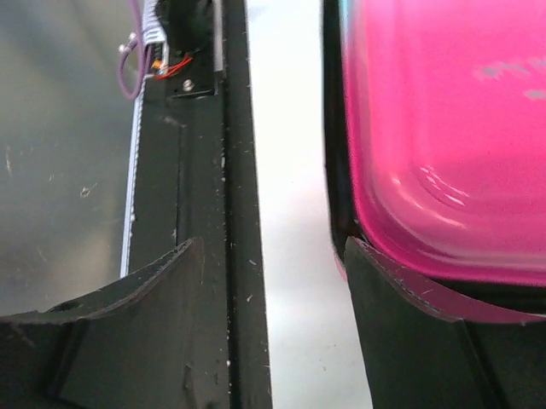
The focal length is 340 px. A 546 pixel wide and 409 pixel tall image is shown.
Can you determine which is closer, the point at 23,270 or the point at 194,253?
the point at 194,253

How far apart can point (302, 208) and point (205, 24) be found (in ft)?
0.977

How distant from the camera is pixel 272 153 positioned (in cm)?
43.1

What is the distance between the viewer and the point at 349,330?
345mm

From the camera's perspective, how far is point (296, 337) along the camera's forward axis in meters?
0.349

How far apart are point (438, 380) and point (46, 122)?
1.960 feet

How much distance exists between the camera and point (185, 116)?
0.468 metres

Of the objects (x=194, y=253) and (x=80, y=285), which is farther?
(x=80, y=285)

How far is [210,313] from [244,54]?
14.57 inches

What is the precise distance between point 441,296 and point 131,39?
1.992 feet

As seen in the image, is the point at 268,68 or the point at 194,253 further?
the point at 268,68

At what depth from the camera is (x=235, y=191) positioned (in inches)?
16.55

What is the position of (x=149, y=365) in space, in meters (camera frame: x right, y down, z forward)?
(-0.033, 0.042, 0.087)

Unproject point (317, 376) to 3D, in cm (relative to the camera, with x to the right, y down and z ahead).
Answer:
(4.1, 17.1, 33.4)

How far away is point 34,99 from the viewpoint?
1.701 feet

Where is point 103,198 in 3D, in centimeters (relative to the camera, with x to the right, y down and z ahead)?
(-23.0, -1.1, 43.9)

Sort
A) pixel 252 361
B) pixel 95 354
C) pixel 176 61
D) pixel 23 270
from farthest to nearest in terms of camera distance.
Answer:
pixel 176 61
pixel 23 270
pixel 252 361
pixel 95 354

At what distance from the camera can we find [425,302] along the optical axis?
0.078 m

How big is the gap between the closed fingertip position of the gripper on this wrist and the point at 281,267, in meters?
0.234

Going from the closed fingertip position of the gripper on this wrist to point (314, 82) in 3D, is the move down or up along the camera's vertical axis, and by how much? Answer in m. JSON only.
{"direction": "up", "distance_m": 0.191}

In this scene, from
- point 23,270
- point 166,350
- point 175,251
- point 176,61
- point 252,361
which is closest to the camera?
point 166,350

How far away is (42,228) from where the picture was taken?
433mm

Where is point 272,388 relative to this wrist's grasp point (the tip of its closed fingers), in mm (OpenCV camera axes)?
(-3, 168, 186)

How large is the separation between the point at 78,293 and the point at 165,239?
120mm

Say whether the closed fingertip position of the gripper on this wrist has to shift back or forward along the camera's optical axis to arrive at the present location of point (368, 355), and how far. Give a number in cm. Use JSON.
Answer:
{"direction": "back", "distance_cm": 3.5}

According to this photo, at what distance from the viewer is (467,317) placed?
6.3 cm

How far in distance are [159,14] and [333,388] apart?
48.8cm
